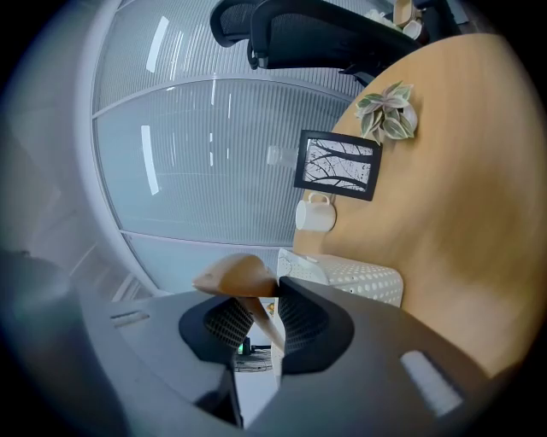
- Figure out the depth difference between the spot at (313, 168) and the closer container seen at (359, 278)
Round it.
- 4in
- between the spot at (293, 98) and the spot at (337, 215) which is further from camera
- The spot at (293, 98)
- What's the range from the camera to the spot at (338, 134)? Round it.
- 8in
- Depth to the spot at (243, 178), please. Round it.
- 28in
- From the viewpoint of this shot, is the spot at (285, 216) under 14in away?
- No
